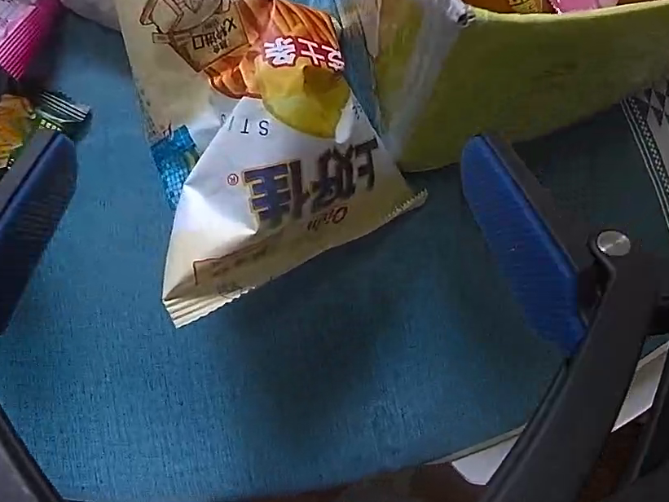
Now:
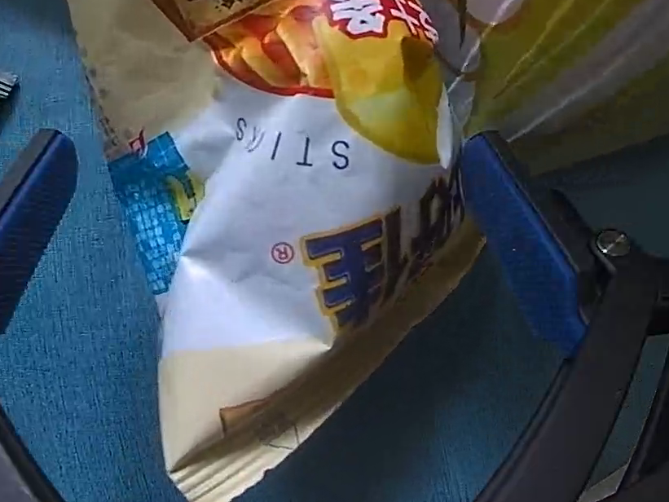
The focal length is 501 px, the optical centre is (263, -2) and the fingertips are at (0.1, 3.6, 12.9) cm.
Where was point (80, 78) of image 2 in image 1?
[133, 96]
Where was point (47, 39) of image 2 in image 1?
[107, 75]
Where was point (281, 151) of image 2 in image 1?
[233, 126]
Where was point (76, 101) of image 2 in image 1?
[128, 117]
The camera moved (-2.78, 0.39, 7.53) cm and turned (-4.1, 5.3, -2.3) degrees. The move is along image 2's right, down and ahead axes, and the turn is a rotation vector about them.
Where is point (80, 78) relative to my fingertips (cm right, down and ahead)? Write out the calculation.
In image 1: (133, 96)
Lens distortion: too large to triangulate
Depth ≈ 16.5 cm
Right of the camera ≈ -6.4 cm
Down from the camera ≈ 2.8 cm
From the fingertips = (right, down, depth) − fingertips = (-6.4, 2.8, 16.5) − (0.1, 3.6, 12.9) = (-6.5, -0.8, 3.6) cm
Between the fingers? no
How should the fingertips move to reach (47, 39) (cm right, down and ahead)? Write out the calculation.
In image 1: (107, 75)
Lens distortion: too large to triangulate
Depth ≈ 17.2 cm
Right of the camera ≈ -8.0 cm
Down from the camera ≈ 1.5 cm
From the fingertips = (right, down, depth) − fingertips = (-8.0, 1.5, 17.2) − (0.1, 3.6, 12.9) = (-8.1, -2.1, 4.3) cm
Between the fingers? no
